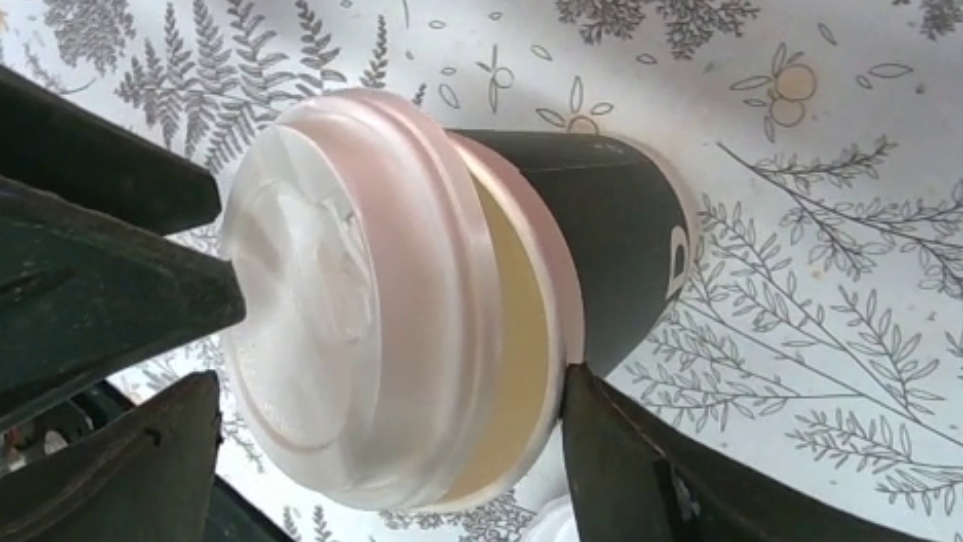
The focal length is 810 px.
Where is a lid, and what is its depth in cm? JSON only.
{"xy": [358, 241], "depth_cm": 14.6}
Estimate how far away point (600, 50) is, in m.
0.241
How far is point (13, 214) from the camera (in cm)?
14.0
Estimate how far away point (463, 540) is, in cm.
32.2
